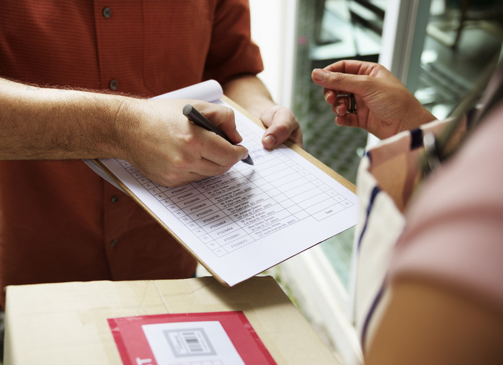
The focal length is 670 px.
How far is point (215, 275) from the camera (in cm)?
74.8
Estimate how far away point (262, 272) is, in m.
0.779
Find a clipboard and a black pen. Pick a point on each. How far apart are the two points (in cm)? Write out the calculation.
Clipboard: at (244, 200), depth ≈ 87.1 cm
Black pen: at (207, 126), depth ≈ 87.4 cm
Offset across the image ≈ 10.9 cm
Depth offset = 87.4 - 87.1 = 0.3 cm
Straight-line distance = √(offset across the image² + depth offset²) = √(10.9² + 0.3²) = 10.9 cm
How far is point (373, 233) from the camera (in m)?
0.548
